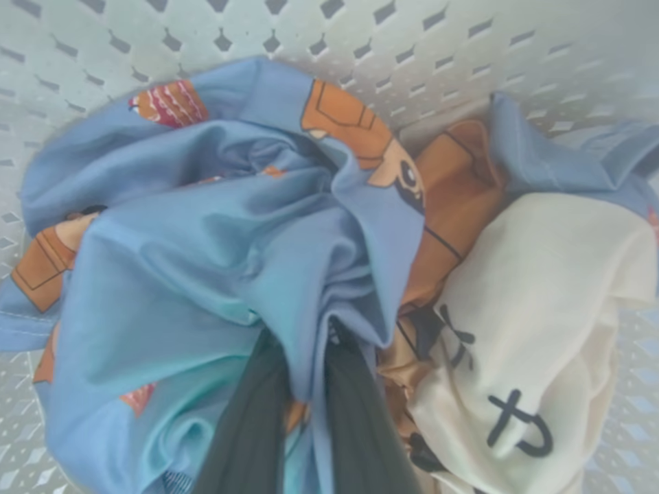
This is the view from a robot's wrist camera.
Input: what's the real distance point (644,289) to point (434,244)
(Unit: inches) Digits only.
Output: 2.4
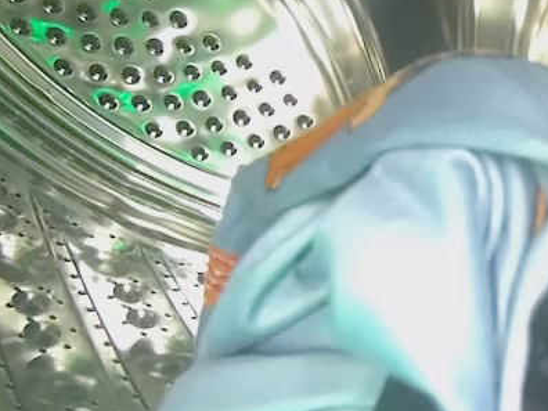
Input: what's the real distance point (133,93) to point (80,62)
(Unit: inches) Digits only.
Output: 1.1
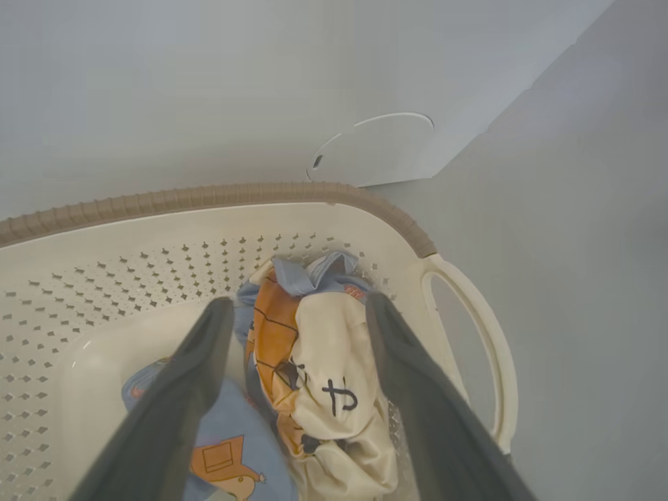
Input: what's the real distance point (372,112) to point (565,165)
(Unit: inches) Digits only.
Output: 15.0
